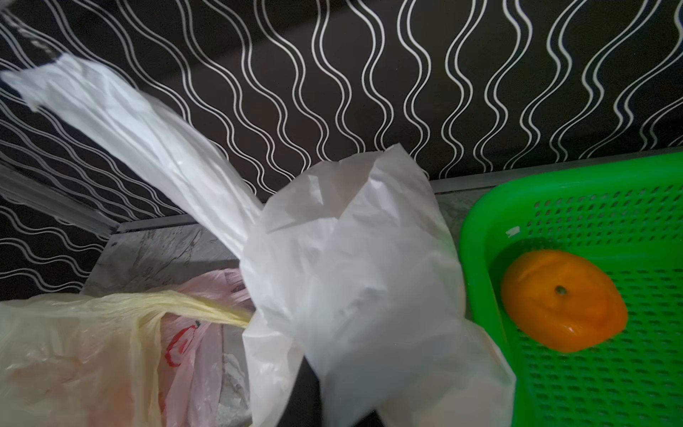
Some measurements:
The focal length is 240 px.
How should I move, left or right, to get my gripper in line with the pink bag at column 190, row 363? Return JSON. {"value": "left"}
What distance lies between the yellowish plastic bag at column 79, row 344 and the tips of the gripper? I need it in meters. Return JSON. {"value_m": 0.39}
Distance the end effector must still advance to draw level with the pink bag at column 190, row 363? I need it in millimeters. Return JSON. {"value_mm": 128}
